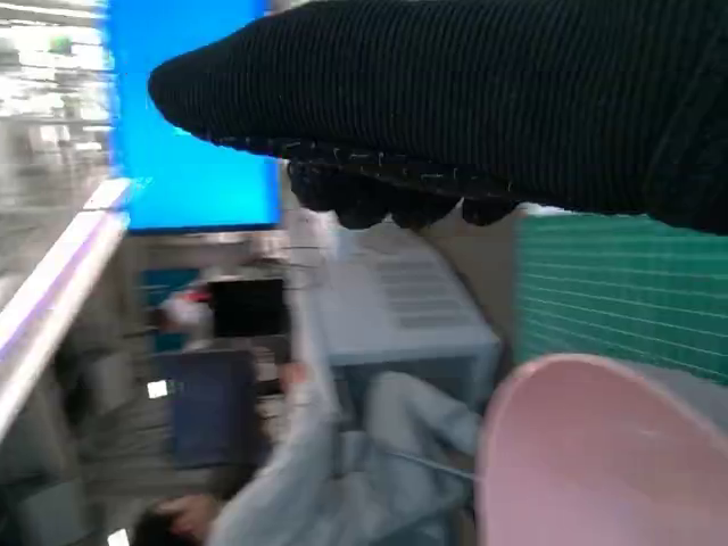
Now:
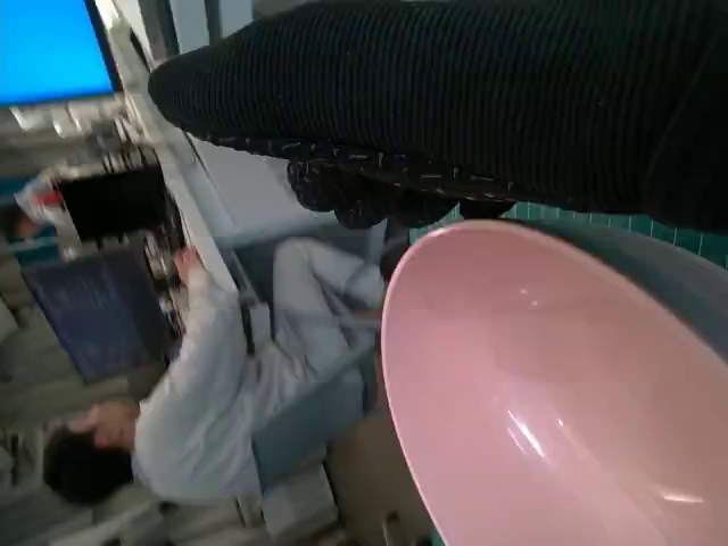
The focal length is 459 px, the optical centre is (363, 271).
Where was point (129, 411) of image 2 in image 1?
[210, 507]
